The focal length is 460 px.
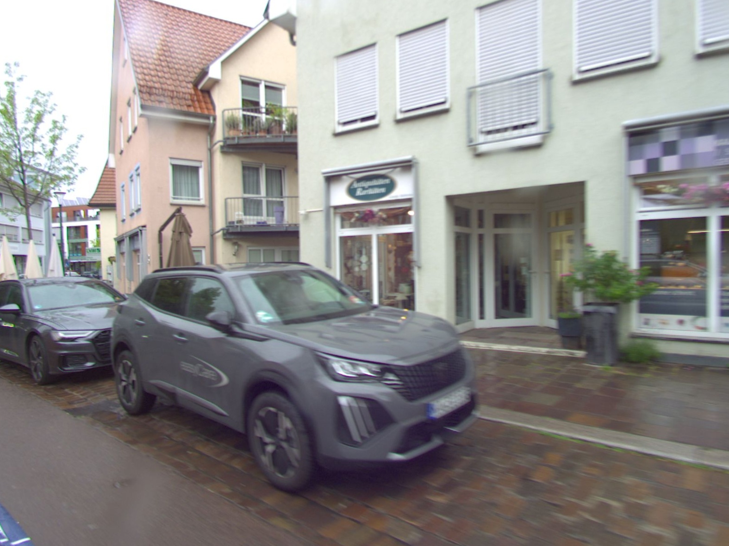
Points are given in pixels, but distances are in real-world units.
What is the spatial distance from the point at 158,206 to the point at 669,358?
44.7 feet

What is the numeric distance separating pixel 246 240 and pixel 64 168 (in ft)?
18.3

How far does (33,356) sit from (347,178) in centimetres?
566

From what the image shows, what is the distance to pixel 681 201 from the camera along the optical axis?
6.09 metres

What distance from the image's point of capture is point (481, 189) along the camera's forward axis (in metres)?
7.16

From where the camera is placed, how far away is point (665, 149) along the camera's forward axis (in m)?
5.88

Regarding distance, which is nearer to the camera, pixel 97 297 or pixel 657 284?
pixel 657 284

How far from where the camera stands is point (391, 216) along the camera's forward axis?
814 cm

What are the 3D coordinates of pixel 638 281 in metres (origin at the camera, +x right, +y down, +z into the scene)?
(3.53, 0.11, 6.09)

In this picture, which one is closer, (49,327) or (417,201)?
(49,327)

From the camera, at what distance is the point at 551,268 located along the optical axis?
29.1 ft

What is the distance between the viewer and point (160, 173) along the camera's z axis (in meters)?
14.3

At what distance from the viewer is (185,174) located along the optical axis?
1519cm

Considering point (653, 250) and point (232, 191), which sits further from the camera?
point (232, 191)

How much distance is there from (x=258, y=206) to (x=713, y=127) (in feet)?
42.2

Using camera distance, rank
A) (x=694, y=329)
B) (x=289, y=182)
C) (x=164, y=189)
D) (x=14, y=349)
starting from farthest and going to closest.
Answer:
(x=289, y=182)
(x=164, y=189)
(x=14, y=349)
(x=694, y=329)

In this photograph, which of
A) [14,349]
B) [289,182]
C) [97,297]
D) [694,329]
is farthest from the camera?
[289,182]

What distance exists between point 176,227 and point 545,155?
11.8 meters

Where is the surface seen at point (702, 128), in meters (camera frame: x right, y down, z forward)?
(4.06, -1.69, 5.69)

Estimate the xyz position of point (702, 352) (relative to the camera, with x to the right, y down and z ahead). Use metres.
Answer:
(4.11, 0.94, 5.77)

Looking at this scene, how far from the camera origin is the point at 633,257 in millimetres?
6102

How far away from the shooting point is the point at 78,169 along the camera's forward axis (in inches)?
460

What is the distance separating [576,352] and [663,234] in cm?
186
